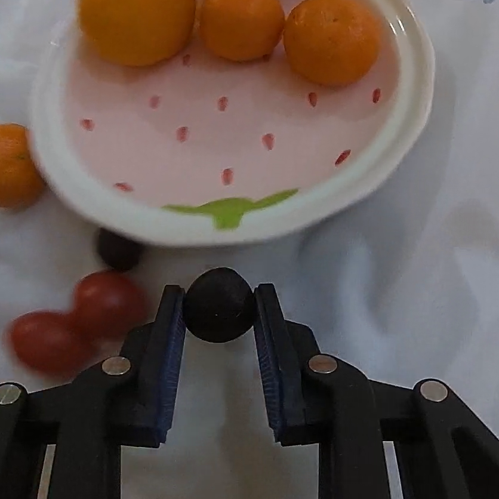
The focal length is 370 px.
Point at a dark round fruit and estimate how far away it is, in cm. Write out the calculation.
Pixel: (219, 308)
Edges: (192, 334), (245, 281)
Size in the image = √((245 - 192)² + (334 - 281)²) = 75 px
True size ≈ 2.5 cm
Distance from the camera = focal length × true size / size in the image = 370 × 2.5 / 75 = 12.3 cm
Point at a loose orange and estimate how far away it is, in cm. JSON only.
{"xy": [6, 163], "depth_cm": 15.5}
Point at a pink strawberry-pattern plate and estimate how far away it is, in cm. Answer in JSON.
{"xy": [353, 189], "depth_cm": 12.2}
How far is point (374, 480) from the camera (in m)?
0.043
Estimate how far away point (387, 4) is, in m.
0.153
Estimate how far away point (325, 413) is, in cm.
6.6
